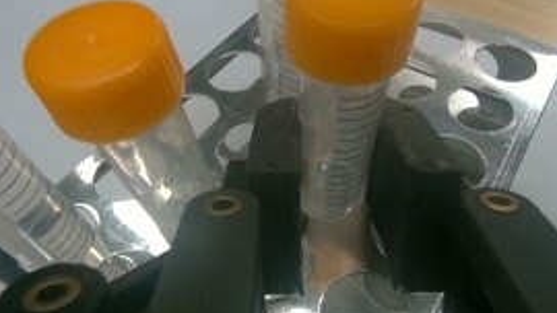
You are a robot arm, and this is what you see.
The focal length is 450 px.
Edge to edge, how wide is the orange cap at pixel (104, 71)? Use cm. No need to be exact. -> 2 cm
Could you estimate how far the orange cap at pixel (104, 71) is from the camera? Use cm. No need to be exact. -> 6 cm
